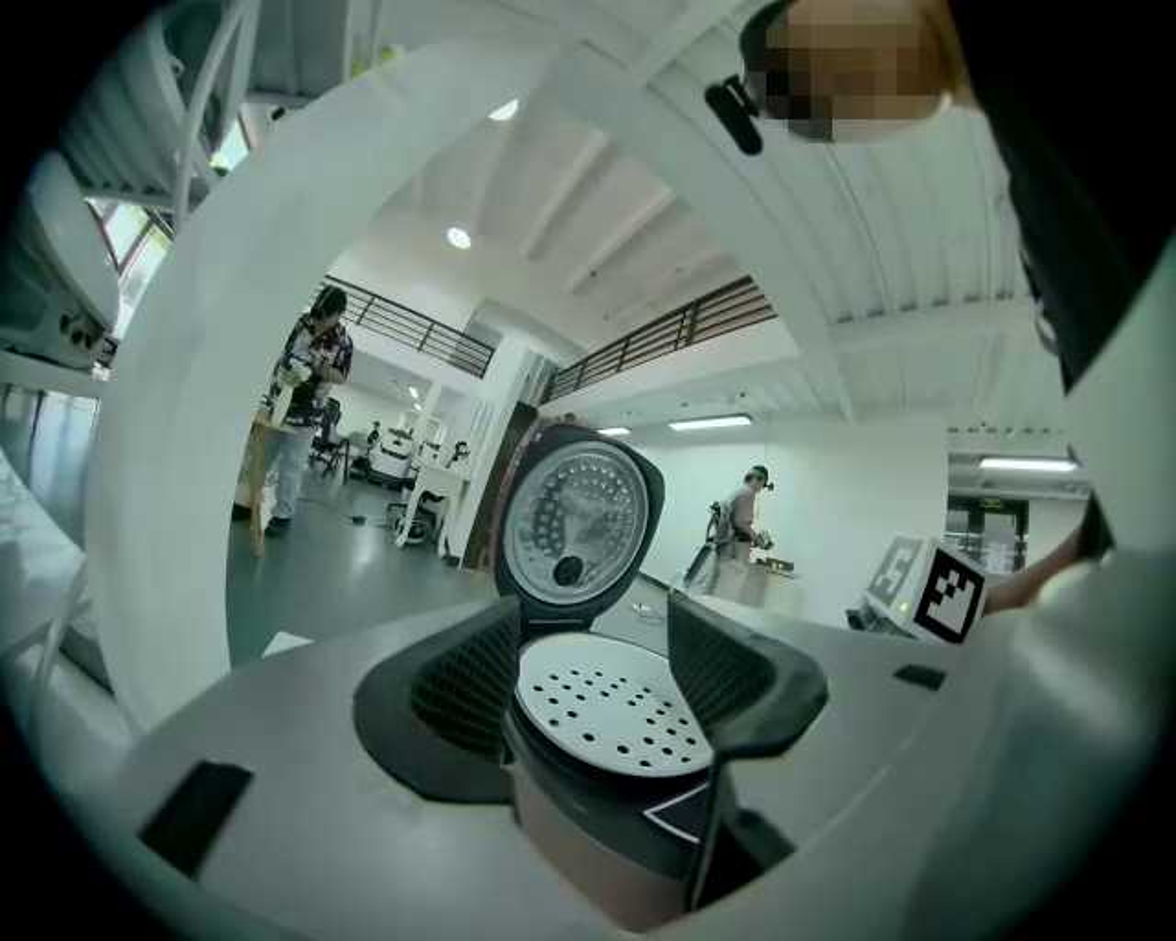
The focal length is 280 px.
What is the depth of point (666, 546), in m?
3.813
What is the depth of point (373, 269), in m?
4.402
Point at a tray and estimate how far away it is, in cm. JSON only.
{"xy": [607, 701], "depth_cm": 26.8}
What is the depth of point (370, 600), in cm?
118.7
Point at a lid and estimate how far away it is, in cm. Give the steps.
Pixel: (572, 526)
Edge pixels: (532, 618), (613, 441)
Size in pixels = √((613 − 532)² + (618 − 441)²) = 195 px
Physical size ≈ 26.0 cm
Distance = focal length × physical size / size in pixels = 280 × 26.0 / 195 = 37.3 cm
